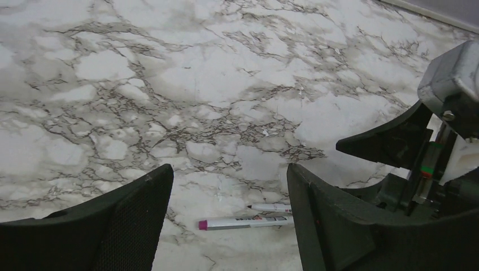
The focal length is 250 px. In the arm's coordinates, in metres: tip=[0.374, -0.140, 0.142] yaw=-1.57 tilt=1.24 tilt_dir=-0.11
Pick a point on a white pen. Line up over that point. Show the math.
White pen: pixel (280, 208)
Going straight down, the gripper lands at: (197, 194)
Offset right in the picture ~ 0.098 m
Offset up in the picture ~ -0.013 m
Picture right, in the arm's axes = (cos(yaw), sin(yaw)) = (cos(-1.57), sin(-1.57)) = (0.001, -1.000)
Picture up, in the arm's axes = (-sin(yaw), cos(yaw)) = (1.000, 0.001)
Move = offset right * picture right + offset up * picture up = 0.098 * (0.001, -1.000) + (-0.013) * (1.000, 0.001) = (-0.013, -0.098) m
Target = tip + move = (0.374, -0.140) + (-0.013, -0.098) = (0.361, -0.238) m
Length of the move = sqrt((-0.013)**2 + (-0.098)**2) = 0.099 m
Lined up before the move (within 0.02 m)? 0.099 >= 0.02, so no
